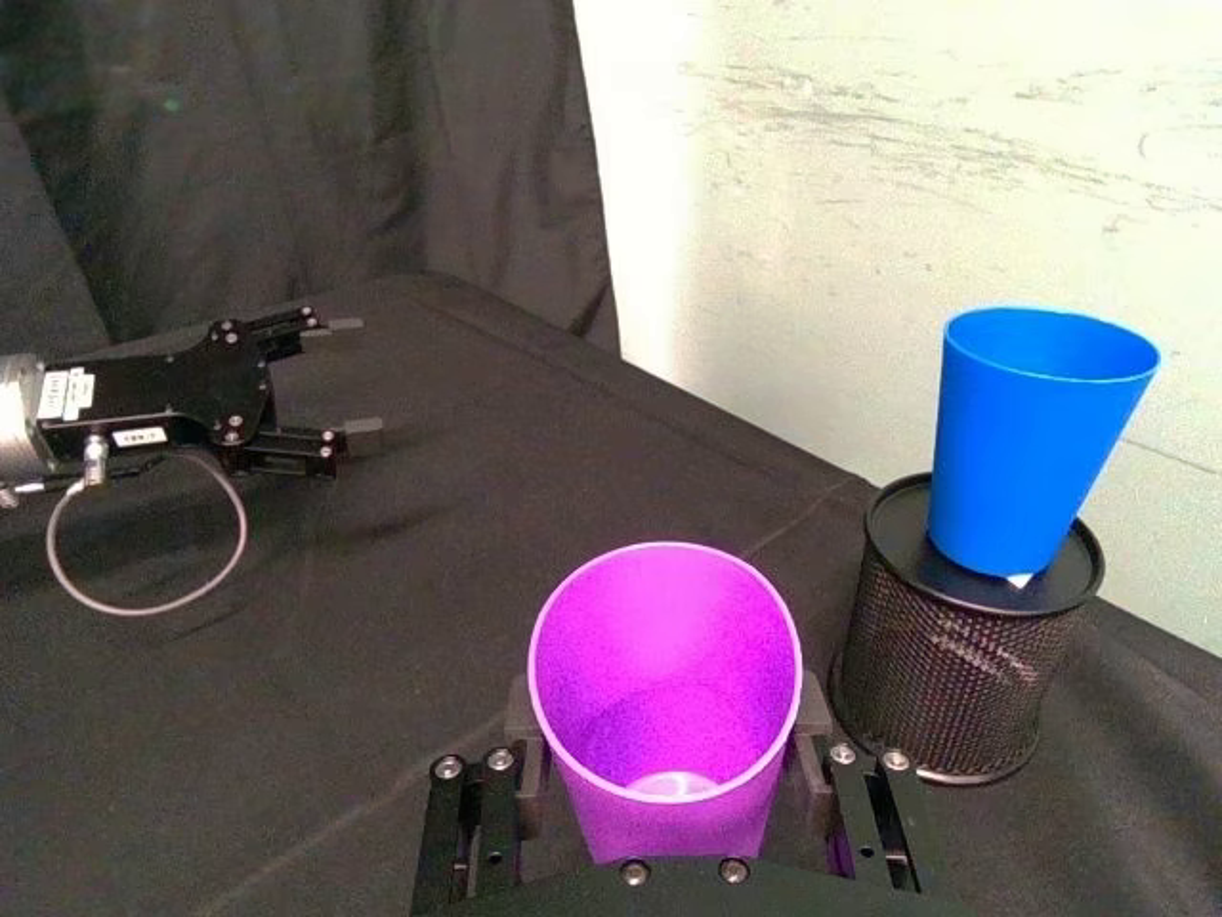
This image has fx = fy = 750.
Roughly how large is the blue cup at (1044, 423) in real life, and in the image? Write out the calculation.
Real size: about 9.3 cm
Opposite edges: (1032, 571), (1054, 312)
Size in pixels = sqrt((1054 - 1032)^2 + (571 - 312)^2) = 260 px
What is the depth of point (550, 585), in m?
0.414
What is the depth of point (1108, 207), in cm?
55.2
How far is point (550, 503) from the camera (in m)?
0.478
